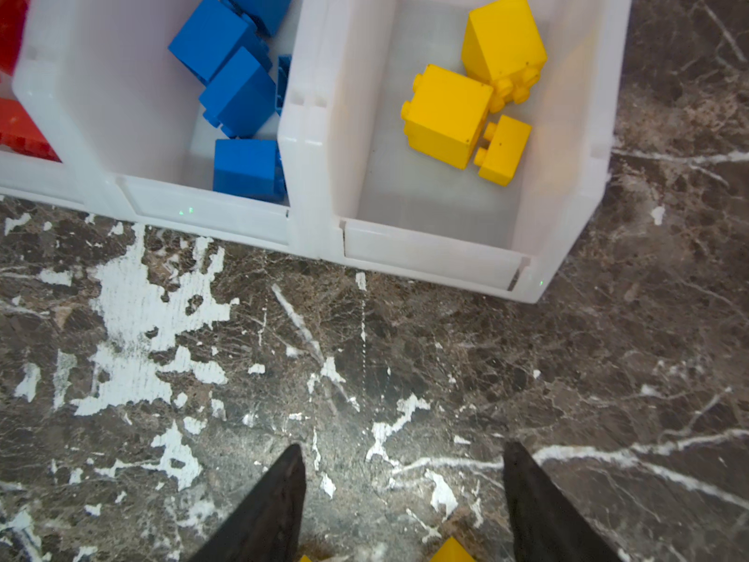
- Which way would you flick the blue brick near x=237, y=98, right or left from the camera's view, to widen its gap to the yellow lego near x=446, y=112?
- Left.
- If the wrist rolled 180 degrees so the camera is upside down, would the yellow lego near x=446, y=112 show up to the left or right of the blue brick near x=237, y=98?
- Left.
